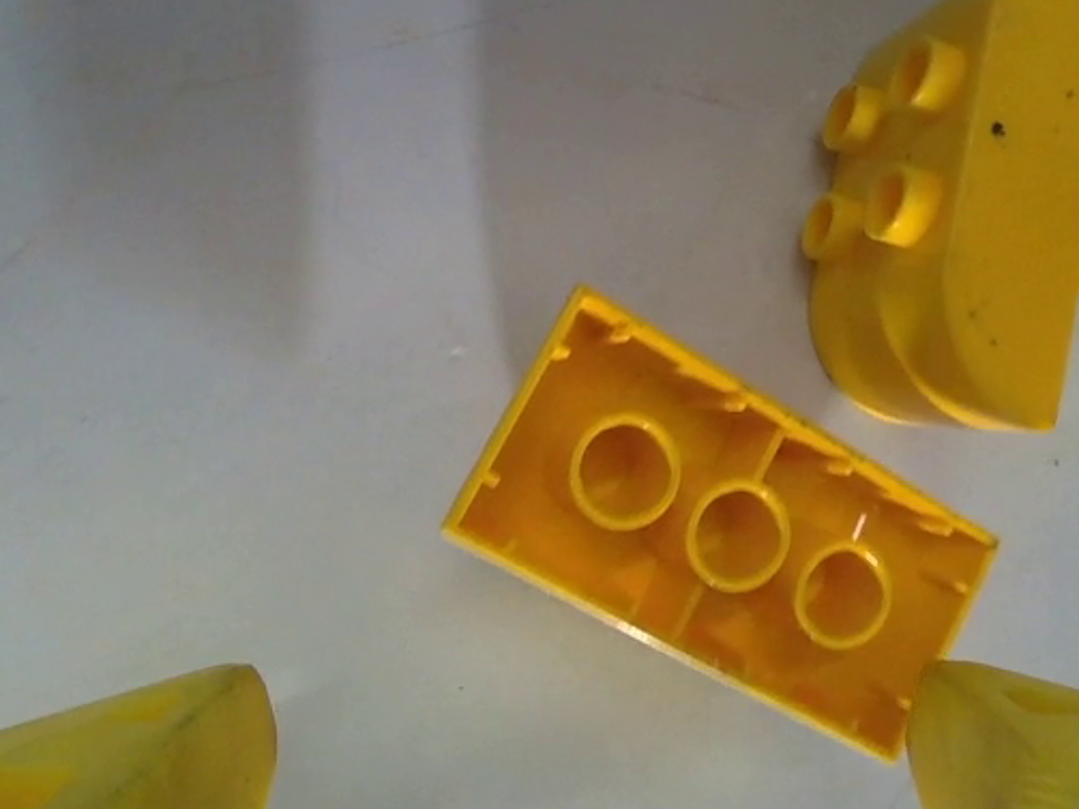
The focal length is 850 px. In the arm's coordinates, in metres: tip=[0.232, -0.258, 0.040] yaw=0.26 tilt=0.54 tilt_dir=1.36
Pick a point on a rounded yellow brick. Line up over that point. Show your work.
Rounded yellow brick: pixel (983, 202)
Where the gripper would land: (541, 648)
Offset right in the picture ≈ 0.046 m
Offset up in the picture ≈ 0.057 m
Picture right, in the arm's axes = (cos(yaw), sin(yaw)) = (cos(0.26), sin(0.26)) = (0.966, 0.257)
Picture up, in the arm's axes = (-sin(yaw), cos(yaw)) = (-0.257, 0.966)
Move = offset right · picture right + offset up · picture up = 0.046 · (0.966, 0.257) + 0.057 · (-0.257, 0.966) = (0.030, 0.067) m
Goal = tip + move = (0.232, -0.258) + (0.030, 0.067) = (0.262, -0.191) m
Distance to move = √(0.030² + 0.067²) = 0.073 m
Lined up already (within 0.02 m)? 0.073 ≥ 0.02, so no
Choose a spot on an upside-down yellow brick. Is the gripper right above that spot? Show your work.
Upside-down yellow brick: pixel (726, 526)
Where the gripper would land: (541, 648)
Offset right in the picture ≈ 0.018 m
Offset up in the picture ≈ 0.019 m
Picture right, in the arm's axes = (cos(yaw), sin(yaw)) = (cos(0.26), sin(0.26)) = (0.966, 0.257)
Picture up, in the arm's axes = (-sin(yaw), cos(yaw)) = (-0.257, 0.966)
Move = offset right · picture right + offset up · picture up = 0.018 · (0.966, 0.257) + 0.019 · (-0.257, 0.966) = (0.013, 0.023) m
Goal = tip + move = (0.232, -0.258) + (0.013, 0.023) = (0.245, -0.235) m
Distance to move = √(0.013² + 0.023²) = 0.026 m
Lined up (within 0.02 m)? 0.026 ≥ 0.02, so no
